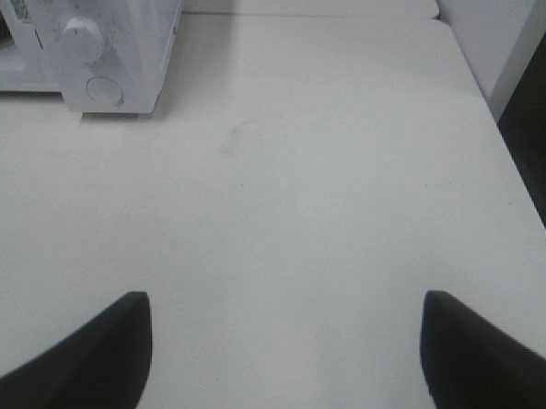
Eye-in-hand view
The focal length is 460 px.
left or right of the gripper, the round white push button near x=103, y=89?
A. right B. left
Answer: B.
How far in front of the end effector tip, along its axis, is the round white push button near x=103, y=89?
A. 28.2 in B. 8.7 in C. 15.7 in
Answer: C.
